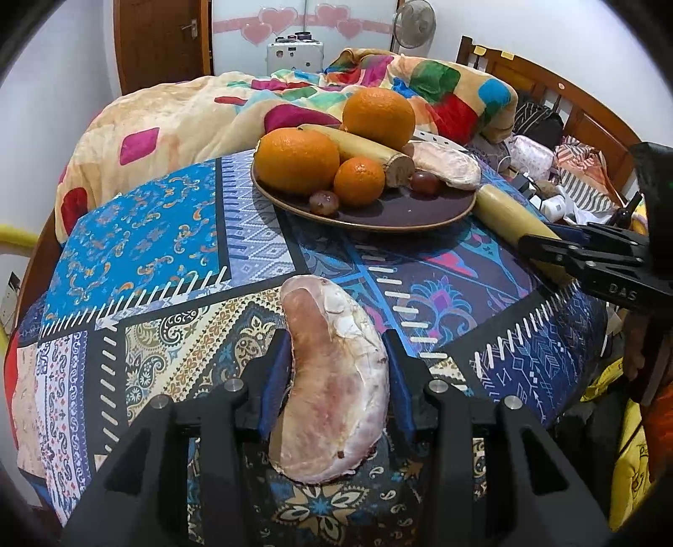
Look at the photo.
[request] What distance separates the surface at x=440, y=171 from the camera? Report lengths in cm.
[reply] The camera is 19.3 centimetres from the surface at x=440, y=171.
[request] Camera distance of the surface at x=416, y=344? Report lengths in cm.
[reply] Estimated at 12.5 centimetres.
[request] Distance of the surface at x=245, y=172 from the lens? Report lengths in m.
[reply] The depth is 0.225 metres.
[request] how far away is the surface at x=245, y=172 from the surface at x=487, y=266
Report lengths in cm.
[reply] Just about 22.5 centimetres.
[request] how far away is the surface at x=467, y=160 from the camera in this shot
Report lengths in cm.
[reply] Around 19.1 centimetres.
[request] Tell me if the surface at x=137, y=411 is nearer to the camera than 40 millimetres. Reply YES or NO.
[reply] NO
